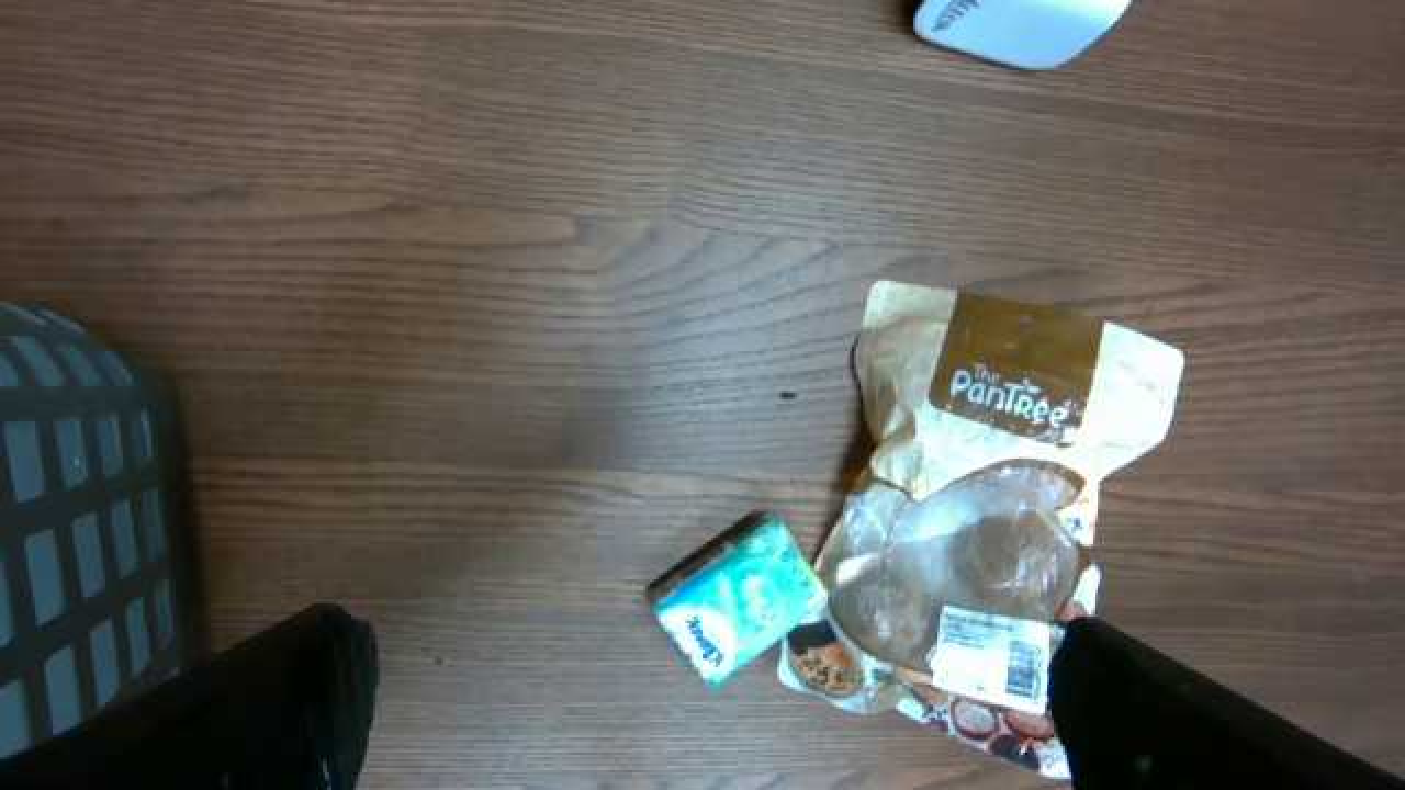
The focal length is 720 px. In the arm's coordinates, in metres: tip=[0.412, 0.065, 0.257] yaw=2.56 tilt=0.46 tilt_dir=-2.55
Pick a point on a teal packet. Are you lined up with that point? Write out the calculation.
Teal packet: at (743, 591)
Where the gripper would land: (605, 445)
Error right in the image ~ 0.064 m
Error up in the image ~ -0.068 m
Image right, in the arm's axes = (cos(yaw), sin(yaw)) = (cos(2.56), sin(2.56)) = (-0.836, 0.549)
Image up, in the arm's axes = (-sin(yaw), cos(yaw)) = (-0.549, -0.836)
Move = error right * image right + error up * image up = 0.064 * (-0.836, 0.549) + (-0.068) * (-0.549, -0.836) = (-0.016, 0.092) m
New position = tip + move = (0.412, 0.065) + (-0.016, 0.092) = (0.396, 0.157) m
Length of the move = sqrt((-0.016)**2 + 0.092**2) = 0.093 m
Lined up (within 0.02 m)? 0.093 >= 0.02, so no
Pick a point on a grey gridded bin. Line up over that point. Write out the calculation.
Grey gridded bin: at (99, 628)
Where the gripper would land: (605, 445)
Error right in the image ~ -0.169 m
Error up in the image ~ -0.048 m
Image right, in the arm's axes = (cos(yaw), sin(yaw)) = (cos(2.56), sin(2.56)) = (-0.836, 0.549)
Image up, in the arm's axes = (-sin(yaw), cos(yaw)) = (-0.549, -0.836)
Move = error right * image right + error up * image up = -0.169 * (-0.836, 0.549) + (-0.048) * (-0.549, -0.836) = (0.168, -0.053) m
New position = tip + move = (0.412, 0.065) + (0.168, -0.053) = (0.580, 0.012) m
Length of the move = sqrt(0.168**2 + (-0.053)**2) = 0.176 m
Lined up before moving (within 0.02 m)? 0.176 >= 0.02, so no
